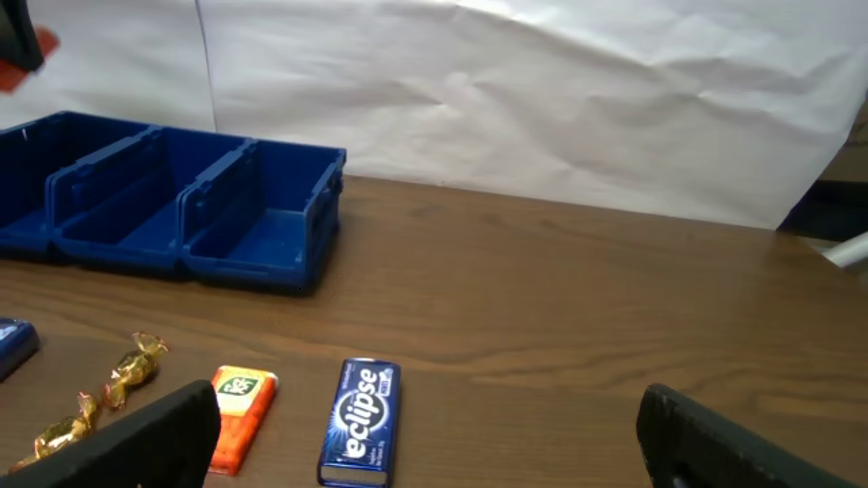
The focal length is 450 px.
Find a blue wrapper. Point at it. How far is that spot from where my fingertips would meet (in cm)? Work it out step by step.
Where the fingertips would meet: pixel (432, 384), depth ≈ 9.9 cm
Blue wrapper: pixel (357, 453), depth ≈ 23.5 cm
Ahead = object depth - fingertip depth = 23.5 - 9.9 = 13.6 cm
Right of the fingertips ≈ -4.0 cm
Down from the fingertips ≈ 7.9 cm
Straight-line distance = √(ahead² + right² + down²) = √(13.6² + (-4.0)² + 7.9²) = 16.2 cm
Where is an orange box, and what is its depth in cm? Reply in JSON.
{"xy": [239, 401], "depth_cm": 9.2}
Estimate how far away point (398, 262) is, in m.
0.447
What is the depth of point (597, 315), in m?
0.413
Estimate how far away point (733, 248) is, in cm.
57.5
